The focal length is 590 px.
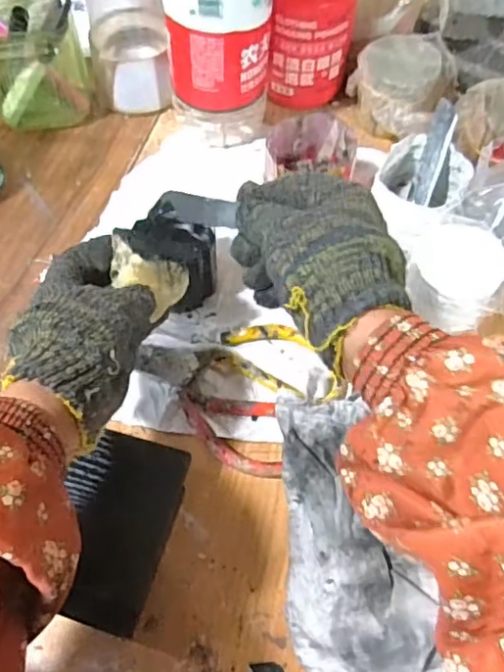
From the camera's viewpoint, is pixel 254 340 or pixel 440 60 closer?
pixel 254 340

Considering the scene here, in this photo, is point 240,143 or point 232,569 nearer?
point 232,569

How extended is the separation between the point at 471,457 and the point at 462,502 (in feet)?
0.066

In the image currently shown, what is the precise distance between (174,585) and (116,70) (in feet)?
1.485

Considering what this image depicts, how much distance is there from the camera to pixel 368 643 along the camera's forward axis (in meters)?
0.339

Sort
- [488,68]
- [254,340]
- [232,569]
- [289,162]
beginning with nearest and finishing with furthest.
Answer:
[232,569]
[254,340]
[289,162]
[488,68]

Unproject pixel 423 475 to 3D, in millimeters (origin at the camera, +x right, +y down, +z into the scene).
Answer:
(75, 61, 257)

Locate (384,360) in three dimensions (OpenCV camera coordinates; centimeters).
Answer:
(6.2, 1.2, 28.0)

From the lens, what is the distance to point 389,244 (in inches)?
12.37

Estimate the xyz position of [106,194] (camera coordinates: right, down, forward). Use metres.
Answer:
(-0.132, -0.126, 0.542)

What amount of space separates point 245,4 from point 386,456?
367 millimetres

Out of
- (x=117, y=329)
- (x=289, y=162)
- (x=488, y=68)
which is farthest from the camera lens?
(x=488, y=68)

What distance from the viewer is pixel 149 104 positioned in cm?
58.5

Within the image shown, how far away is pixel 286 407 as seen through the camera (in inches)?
15.94

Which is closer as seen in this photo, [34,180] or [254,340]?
[254,340]

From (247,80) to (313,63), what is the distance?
7.5 cm

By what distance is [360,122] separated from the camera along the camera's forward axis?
589 millimetres

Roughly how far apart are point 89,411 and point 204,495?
0.136 metres

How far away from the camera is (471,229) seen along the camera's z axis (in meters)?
0.439

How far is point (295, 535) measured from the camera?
371 millimetres

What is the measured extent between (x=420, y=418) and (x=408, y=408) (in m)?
0.011

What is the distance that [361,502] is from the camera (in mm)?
286

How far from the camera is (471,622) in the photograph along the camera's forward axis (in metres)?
0.251
